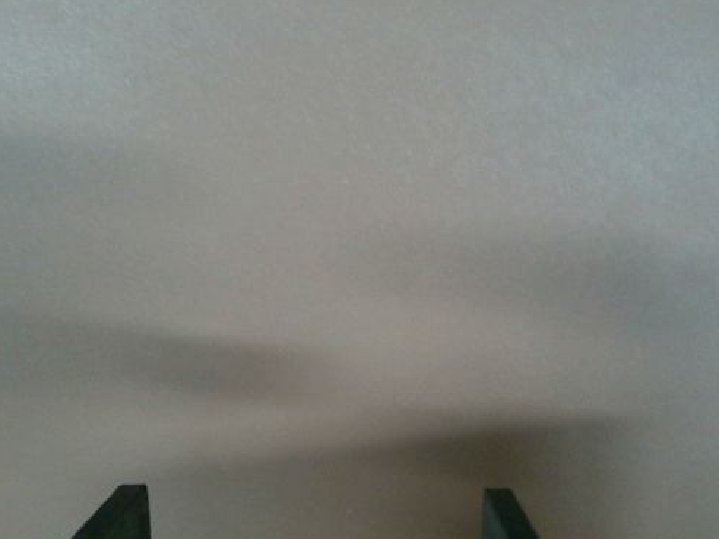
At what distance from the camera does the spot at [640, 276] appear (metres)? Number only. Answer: 0.262
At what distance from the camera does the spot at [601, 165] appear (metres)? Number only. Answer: 0.250
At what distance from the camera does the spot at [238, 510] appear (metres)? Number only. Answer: 0.276
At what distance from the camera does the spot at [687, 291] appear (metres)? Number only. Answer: 0.265
